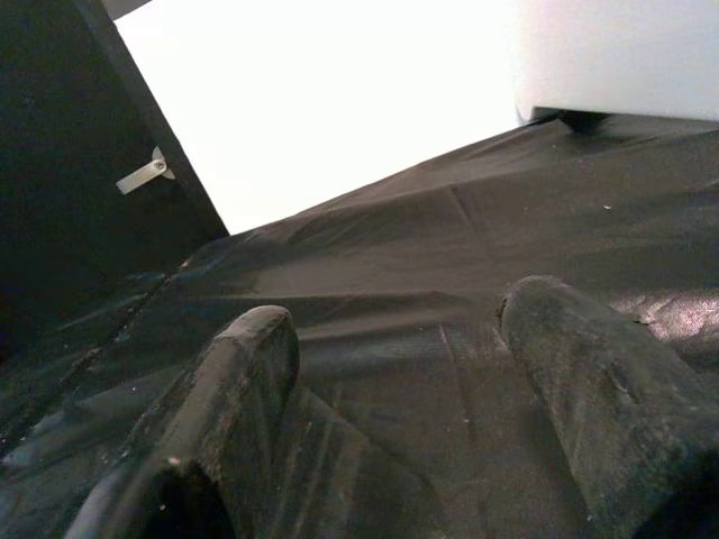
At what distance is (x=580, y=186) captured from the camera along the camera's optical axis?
0.32 m

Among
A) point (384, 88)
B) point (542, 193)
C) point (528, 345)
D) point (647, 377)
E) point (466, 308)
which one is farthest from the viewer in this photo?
point (384, 88)

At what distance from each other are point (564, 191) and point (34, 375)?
18.59 inches

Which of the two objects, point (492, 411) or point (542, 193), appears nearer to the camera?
point (492, 411)

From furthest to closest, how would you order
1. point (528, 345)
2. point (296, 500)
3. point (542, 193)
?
point (542, 193) > point (296, 500) > point (528, 345)

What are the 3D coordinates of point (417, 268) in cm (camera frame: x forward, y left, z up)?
(30.6, -3.6, 0.0)

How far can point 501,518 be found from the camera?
0.13 m

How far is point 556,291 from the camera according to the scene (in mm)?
86

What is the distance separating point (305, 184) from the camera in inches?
28.71

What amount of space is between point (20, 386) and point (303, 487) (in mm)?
356

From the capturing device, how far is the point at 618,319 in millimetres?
73

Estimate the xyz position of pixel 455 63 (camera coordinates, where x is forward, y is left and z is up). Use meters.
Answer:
(0.649, -0.131, 0.294)

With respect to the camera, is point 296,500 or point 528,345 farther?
point 296,500

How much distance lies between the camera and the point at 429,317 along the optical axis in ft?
0.80

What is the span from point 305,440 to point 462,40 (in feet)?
2.02

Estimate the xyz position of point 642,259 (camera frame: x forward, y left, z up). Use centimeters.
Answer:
(22.1, -13.5, 0.5)

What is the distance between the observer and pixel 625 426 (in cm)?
6.3

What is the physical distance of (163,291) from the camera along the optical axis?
1.699ft

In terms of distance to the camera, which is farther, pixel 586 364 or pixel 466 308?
pixel 466 308

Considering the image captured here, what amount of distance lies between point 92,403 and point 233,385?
29.7cm

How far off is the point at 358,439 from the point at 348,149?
57.7cm

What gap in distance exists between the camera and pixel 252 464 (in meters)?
0.07
